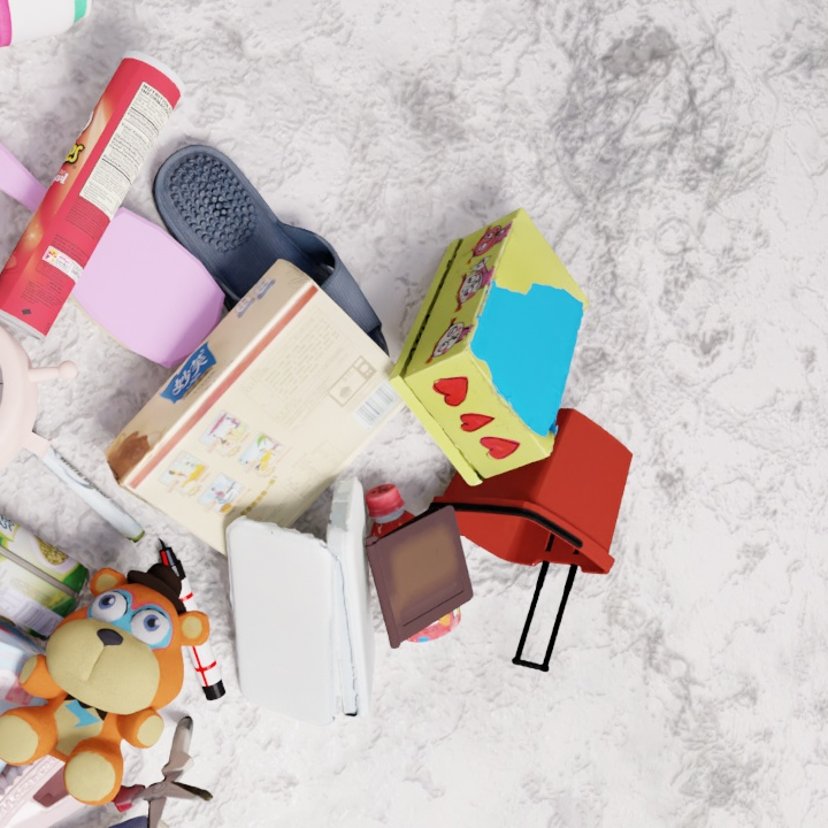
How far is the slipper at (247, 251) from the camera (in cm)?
86.1
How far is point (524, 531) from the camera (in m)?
0.860
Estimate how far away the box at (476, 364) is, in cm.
87.6
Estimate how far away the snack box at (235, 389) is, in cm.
82.9
